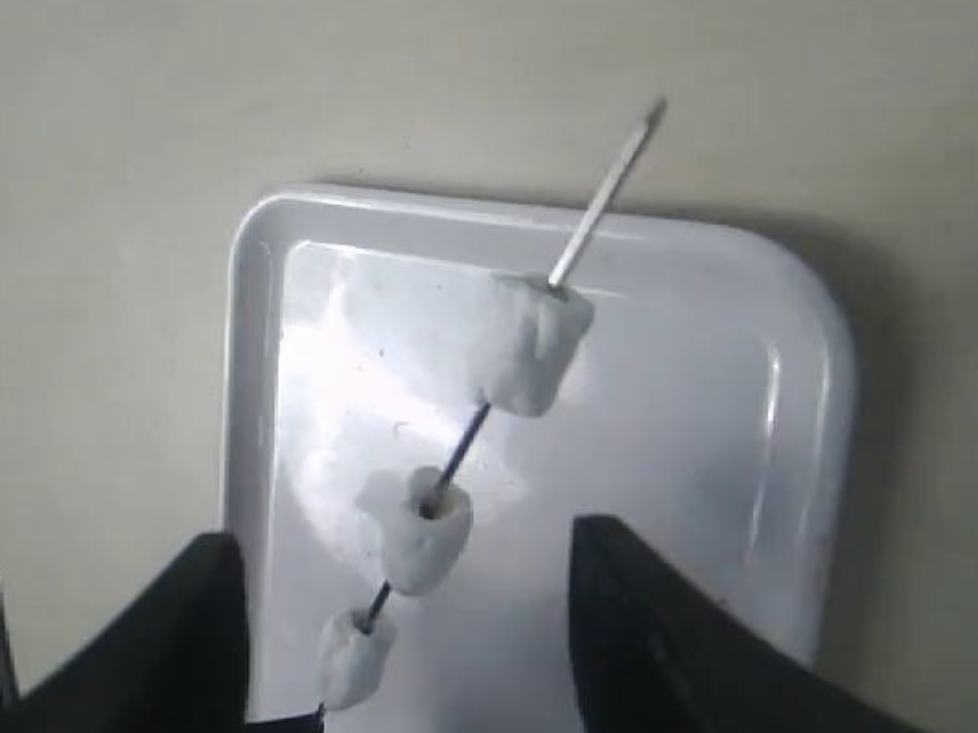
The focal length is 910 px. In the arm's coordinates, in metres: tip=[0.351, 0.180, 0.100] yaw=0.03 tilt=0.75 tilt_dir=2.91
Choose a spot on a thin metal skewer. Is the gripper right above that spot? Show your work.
Thin metal skewer: at (647, 124)
Where the gripper would land: (742, 436)
Error right in the picture ≈ -0.030 m
Error up in the picture ≈ 0.070 m
Picture right, in the arm's axes = (cos(yaw), sin(yaw)) = (cos(0.03), sin(0.03)) = (1.000, 0.030)
Picture up, in the arm's axes = (-sin(yaw), cos(yaw)) = (-0.030, 1.000)
Move = error right · picture right + error up · picture up = -0.030 · (1.000, 0.030) + 0.070 · (-0.030, 1.000) = (-0.032, 0.069) m
Target = tip + move = (0.351, 0.180) + (-0.032, 0.069) = (0.319, 0.249) m
Distance to move = √((-0.032)² + 0.069²) = 0.076 m
Lined up (within 0.02 m)? 0.076 ≥ 0.02, so no
